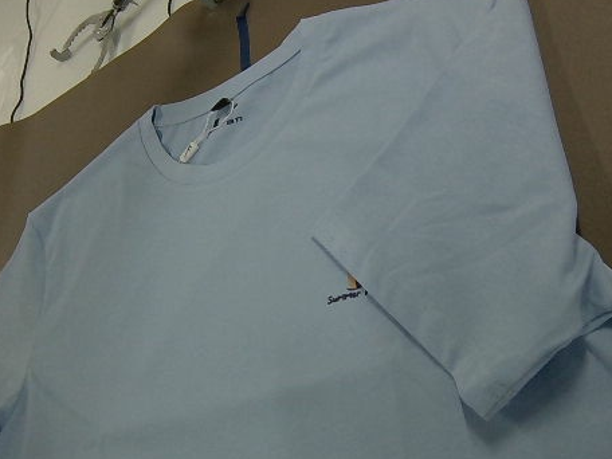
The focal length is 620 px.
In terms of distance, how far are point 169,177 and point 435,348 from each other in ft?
0.95

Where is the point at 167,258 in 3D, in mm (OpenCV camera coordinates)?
(-108, 23, 488)

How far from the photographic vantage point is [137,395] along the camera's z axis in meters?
0.45

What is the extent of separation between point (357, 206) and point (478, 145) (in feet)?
0.28

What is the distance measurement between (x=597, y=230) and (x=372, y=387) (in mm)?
146

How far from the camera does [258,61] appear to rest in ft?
1.71

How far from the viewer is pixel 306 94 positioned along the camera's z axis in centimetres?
47.0

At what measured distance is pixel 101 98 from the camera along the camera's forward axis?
2.107 ft

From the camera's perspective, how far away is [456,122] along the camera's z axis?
0.38 meters

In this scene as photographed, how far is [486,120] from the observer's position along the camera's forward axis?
36.5 centimetres

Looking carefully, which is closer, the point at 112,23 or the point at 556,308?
the point at 556,308

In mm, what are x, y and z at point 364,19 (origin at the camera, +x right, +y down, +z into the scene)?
(44, -156, 466)

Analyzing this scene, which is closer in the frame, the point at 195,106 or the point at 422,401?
the point at 422,401

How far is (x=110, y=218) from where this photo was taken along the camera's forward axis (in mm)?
551

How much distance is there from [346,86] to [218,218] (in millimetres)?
136

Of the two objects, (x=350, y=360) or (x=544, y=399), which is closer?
(x=544, y=399)

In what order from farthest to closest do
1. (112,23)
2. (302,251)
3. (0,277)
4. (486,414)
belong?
1. (112,23)
2. (0,277)
3. (302,251)
4. (486,414)

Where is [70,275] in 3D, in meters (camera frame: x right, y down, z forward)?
(-0.205, 0.041, 0.550)

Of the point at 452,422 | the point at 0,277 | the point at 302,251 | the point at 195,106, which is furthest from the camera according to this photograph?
the point at 0,277

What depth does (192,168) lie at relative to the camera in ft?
1.68

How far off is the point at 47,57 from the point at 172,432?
2.590 feet

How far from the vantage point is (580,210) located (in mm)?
318

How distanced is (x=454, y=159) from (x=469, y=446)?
0.17 meters
